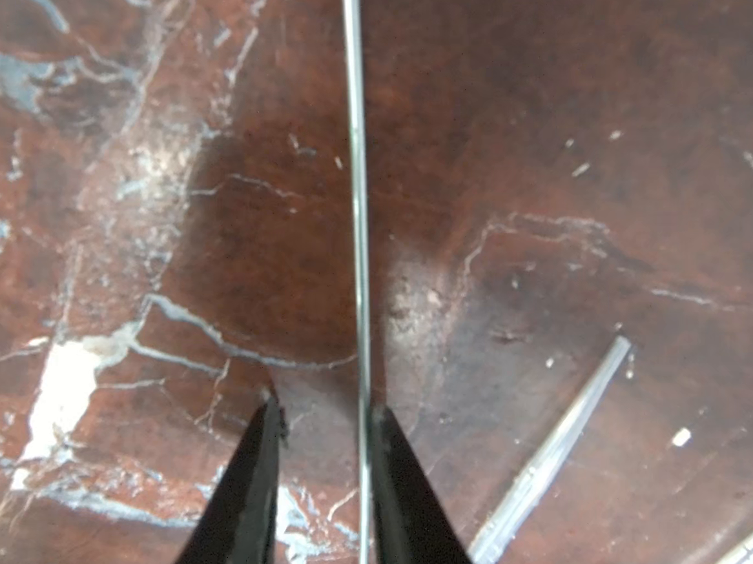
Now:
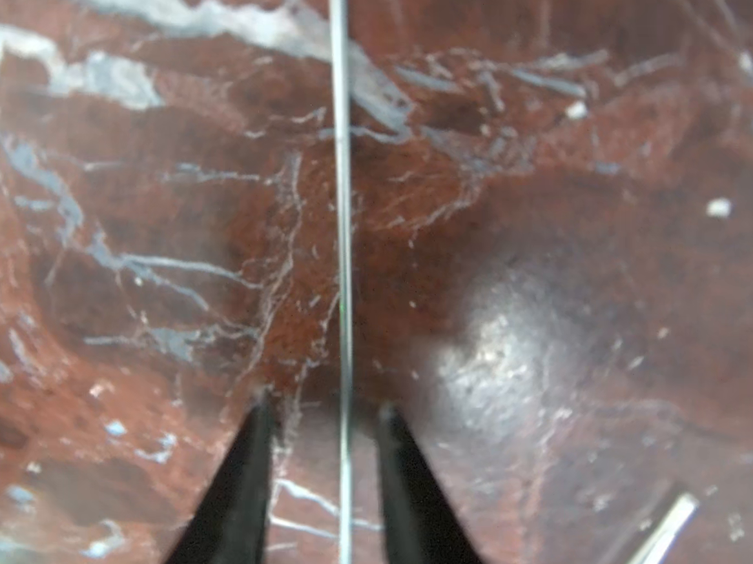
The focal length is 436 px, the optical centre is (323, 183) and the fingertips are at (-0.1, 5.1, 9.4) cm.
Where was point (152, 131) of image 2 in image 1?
out of view
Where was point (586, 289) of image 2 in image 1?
[549, 67]
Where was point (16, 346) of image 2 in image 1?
out of view
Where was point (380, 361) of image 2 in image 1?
[298, 138]
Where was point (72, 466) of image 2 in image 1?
out of view
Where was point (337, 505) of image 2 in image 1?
[221, 331]
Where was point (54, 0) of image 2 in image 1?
out of view
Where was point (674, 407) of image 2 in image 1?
[605, 228]
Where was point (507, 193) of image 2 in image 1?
out of view
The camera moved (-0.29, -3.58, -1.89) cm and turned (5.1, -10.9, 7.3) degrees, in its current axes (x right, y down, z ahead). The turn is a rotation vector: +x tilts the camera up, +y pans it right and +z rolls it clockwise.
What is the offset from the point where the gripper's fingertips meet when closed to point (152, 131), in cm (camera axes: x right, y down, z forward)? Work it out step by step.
Same point in image 1: out of view, so can't triangulate
Estimated depth ≈ 8.2 cm
Right of the camera = (x - centre x) · depth / focal length = (152 - 323) · 8.2 / 436 = -3.2 cm
Down from the camera = (y - centre y) · depth / focal length = (131 - 183) · 8.2 / 436 = -1.0 cm
From the fingertips = (right, down, depth) - fingertips = (-3.2, -1.0, 8.2) - (-0.1, 5.1, 9.4) = (-3.1, -6.1, -1.2) cm
Between the fingers? no
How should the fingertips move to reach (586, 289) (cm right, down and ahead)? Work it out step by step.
Same point in image 1: (549, 67)
Lens distortion: small
Corrected for the turn = (549, 67) rotated by (-5.1, 10.9, -7.3) degrees = (643, 60)
Disparity in y = 60 - 289 = -229 px
Pixels from centre = 60 - 183 = -123 px
Depth = (focal length · move down - pixels from centre · move ahead) / disparity = (436 · (-3.58) - (-123) · (-1.89)) / (-229) = (-1560.88 - 232.47) / (-229) = -1793.35 / (-229) = 7.8 cm
Right of the camera = (x - centre x) · depth / focal length = (586 - 323) · 7.8 / 436 = 4.7 cm
Down from the camera = (y - centre y) · depth / focal length = (289 - 183) · 7.8 / 436 = 1.9 cm
From the fingertips = (right, down, depth) - fingertips = (4.7, 1.9, 7.8) - (-0.1, 5.1, 9.4) = (4.8, -3.2, -1.6) cm
Between the fingers? no
